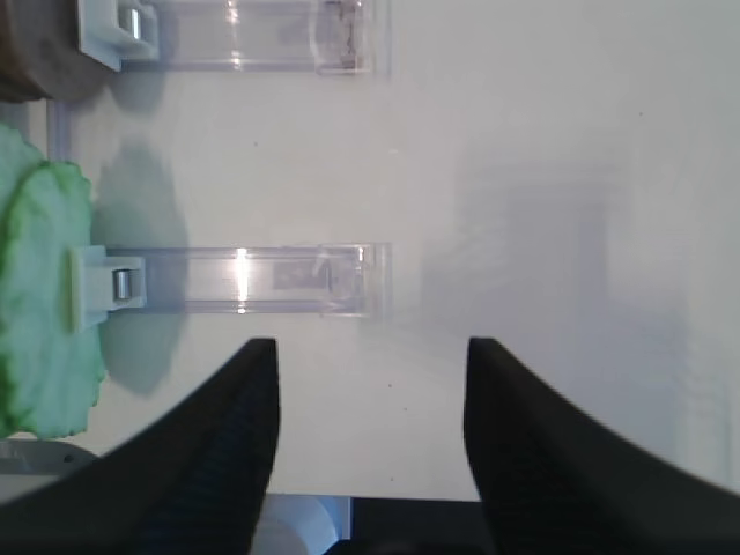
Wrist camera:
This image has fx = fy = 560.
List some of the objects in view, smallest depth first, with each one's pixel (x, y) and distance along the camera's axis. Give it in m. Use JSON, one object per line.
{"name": "brown round object", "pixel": [39, 53], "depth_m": 0.223}
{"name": "gray plastic object", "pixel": [111, 32], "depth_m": 0.255}
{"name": "clear plastic rail", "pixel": [323, 36], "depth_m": 0.290}
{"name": "clear plastic rail", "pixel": [341, 280], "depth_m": 0.296}

